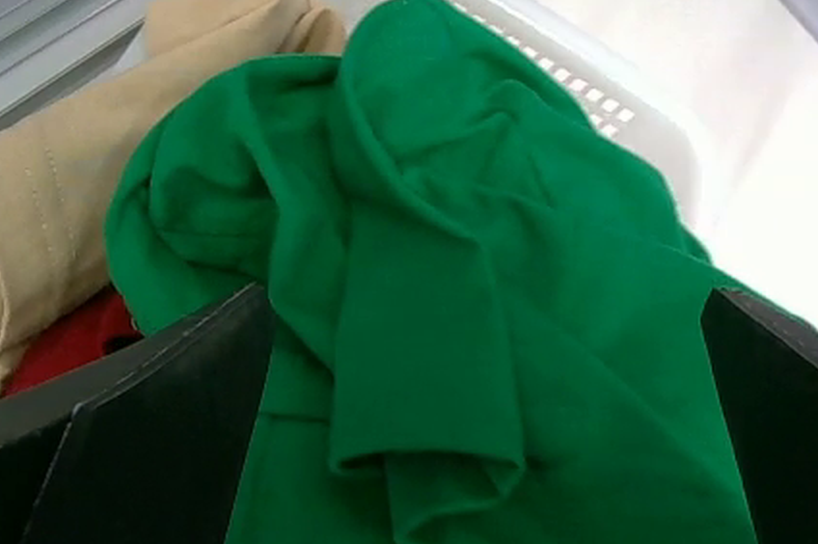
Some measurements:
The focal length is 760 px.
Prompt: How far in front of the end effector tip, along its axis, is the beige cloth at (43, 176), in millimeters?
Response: Around 64 millimeters to go.

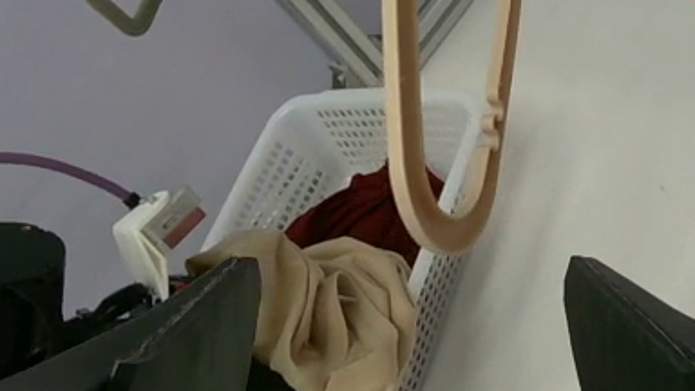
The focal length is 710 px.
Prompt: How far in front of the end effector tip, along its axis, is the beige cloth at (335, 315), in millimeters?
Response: Around 164 millimeters to go.

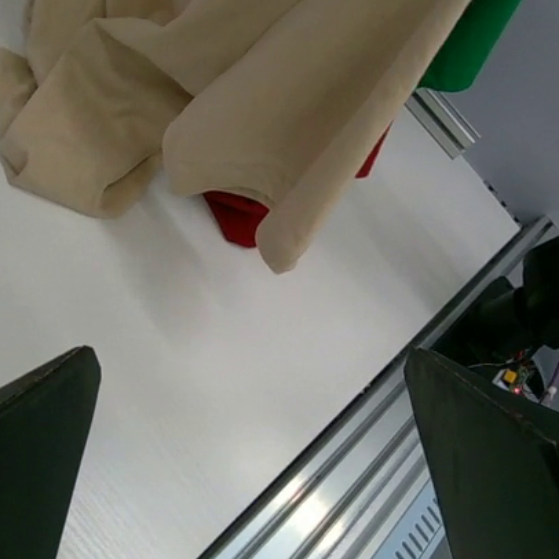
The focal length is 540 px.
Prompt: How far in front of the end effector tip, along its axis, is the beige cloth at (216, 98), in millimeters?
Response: Around 212 millimeters to go.

